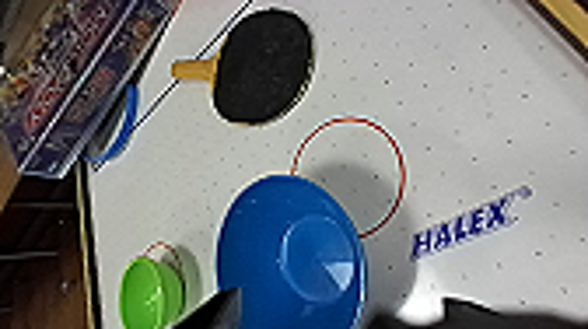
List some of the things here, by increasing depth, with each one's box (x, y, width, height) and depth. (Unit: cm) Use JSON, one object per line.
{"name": "blue bowl", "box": [217, 175, 151, 154], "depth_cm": 33.2}
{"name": "black ping pong paddle", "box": [172, 10, 143, 112], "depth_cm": 38.5}
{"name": "green cup", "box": [119, 256, 67, 73], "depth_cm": 46.7}
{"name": "board game box", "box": [0, 0, 178, 178], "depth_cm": 54.8}

